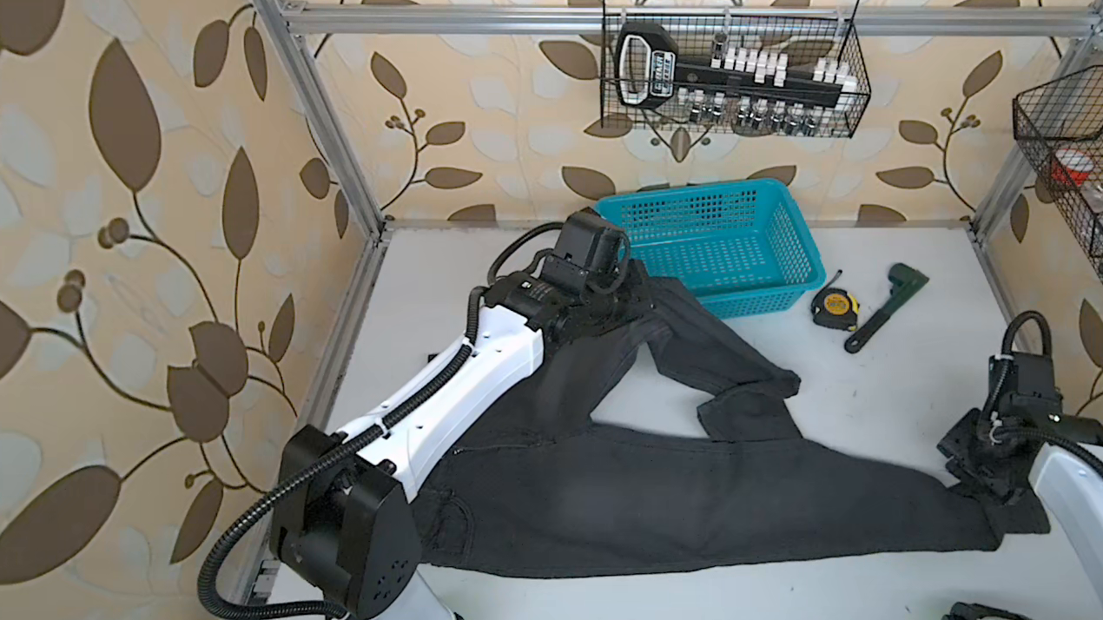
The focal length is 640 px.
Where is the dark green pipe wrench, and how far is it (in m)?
(904, 279), 1.128 m
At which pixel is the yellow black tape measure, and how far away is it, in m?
(835, 307), 1.072 m
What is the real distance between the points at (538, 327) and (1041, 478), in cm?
47.4
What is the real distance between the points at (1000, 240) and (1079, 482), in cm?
82.0
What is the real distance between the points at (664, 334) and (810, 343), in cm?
36.1
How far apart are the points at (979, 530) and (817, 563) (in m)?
0.213
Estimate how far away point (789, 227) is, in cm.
111.3
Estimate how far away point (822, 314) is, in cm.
106.9
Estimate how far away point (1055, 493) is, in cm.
55.5
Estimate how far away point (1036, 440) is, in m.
0.583
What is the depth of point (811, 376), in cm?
108.2
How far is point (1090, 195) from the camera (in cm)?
83.8
